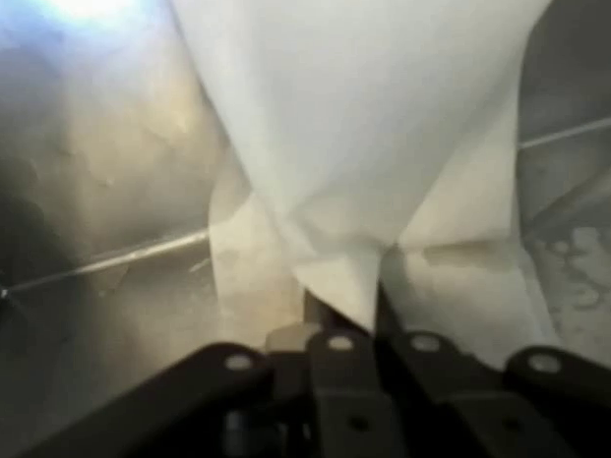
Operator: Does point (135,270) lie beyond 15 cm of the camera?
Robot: Yes
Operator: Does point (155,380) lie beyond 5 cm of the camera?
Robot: Yes
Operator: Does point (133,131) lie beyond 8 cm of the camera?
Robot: Yes
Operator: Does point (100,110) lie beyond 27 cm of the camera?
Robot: No
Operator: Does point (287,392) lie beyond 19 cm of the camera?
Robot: No
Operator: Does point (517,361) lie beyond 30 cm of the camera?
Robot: No
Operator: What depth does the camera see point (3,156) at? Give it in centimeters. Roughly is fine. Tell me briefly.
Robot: Maybe 18 cm.
